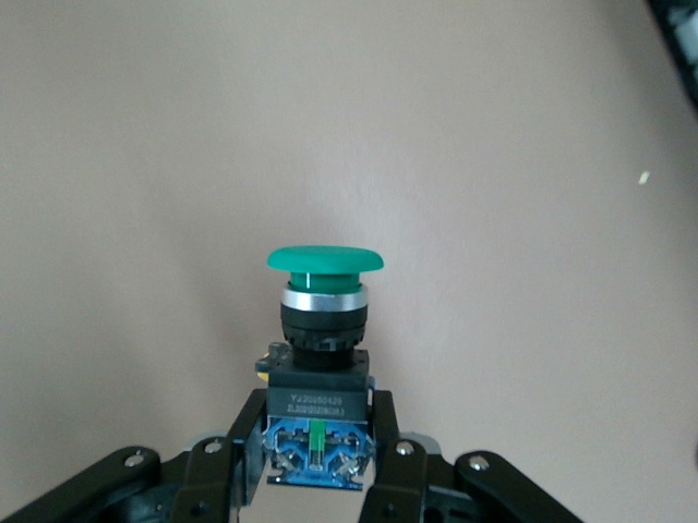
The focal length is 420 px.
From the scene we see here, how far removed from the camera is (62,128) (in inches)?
12.58

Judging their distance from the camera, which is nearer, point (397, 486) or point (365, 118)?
point (397, 486)

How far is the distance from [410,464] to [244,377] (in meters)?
0.24

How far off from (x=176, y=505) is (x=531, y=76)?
35.2 cm

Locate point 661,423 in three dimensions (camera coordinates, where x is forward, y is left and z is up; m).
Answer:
(0.326, -0.242, -0.125)

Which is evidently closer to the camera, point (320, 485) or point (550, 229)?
point (320, 485)

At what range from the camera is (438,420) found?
32.4 centimetres

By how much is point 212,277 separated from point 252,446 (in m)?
0.21

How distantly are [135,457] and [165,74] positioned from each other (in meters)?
0.30

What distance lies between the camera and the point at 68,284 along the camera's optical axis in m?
0.32

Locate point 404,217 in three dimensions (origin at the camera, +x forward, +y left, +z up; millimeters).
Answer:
(323, -40, 35)

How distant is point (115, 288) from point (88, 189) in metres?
0.08

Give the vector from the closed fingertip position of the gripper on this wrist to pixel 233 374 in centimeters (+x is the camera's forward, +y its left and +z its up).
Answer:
(15.8, 7.9, -2.5)

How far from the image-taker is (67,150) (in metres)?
0.32

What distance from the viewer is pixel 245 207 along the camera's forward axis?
0.32 meters

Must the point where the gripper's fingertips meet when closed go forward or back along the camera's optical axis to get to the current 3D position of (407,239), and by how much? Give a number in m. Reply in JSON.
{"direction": "forward", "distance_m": 0.159}

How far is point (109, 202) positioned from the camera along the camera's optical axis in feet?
1.05

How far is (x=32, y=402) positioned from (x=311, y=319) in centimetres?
31.3

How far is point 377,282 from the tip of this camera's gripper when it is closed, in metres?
0.17

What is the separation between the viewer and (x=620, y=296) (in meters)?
0.33

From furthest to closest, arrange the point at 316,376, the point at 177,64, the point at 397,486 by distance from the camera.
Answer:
the point at 177,64 > the point at 316,376 > the point at 397,486

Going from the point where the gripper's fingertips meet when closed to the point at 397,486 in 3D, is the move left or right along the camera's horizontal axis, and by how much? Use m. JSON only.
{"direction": "right", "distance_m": 0.021}

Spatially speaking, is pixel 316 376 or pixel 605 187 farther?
pixel 605 187

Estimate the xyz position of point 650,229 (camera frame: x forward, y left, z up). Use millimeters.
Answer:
(325, -232, 26)

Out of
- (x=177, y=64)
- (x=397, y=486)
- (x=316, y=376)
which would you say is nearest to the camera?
(x=397, y=486)

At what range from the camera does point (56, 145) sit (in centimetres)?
32.0

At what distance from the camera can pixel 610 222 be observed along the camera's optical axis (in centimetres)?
32.5
